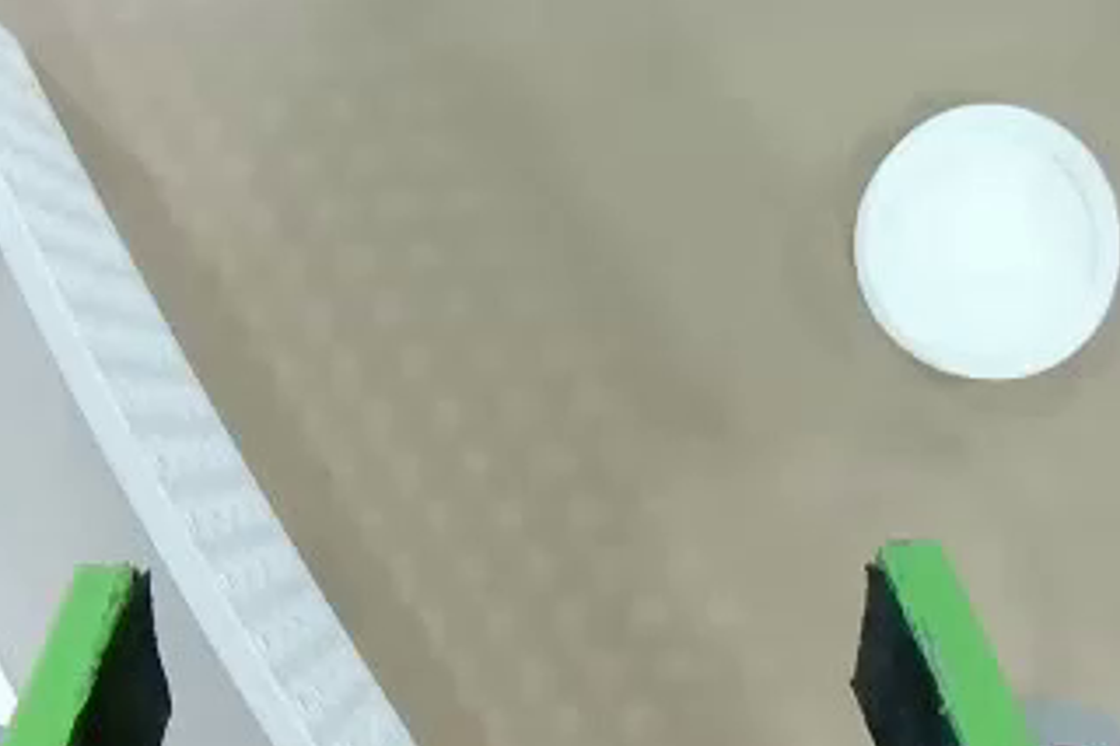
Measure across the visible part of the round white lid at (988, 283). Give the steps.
Real span ≈ 5.5 cm
Edge pixels: (988, 106), (988, 380)
Span in the image = 380 - 106 = 274 px
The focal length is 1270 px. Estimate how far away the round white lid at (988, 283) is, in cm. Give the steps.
Depth = focal length · real span / span in the image = 1270 · 5.5 / 274 = 25.5 cm
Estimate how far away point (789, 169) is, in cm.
25.5
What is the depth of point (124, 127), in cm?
26.8
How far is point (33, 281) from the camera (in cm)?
19.1
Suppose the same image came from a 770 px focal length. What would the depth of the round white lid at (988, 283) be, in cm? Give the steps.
Depth = focal length · real span / span in the image = 770 · 5.5 / 274 = 15.5 cm
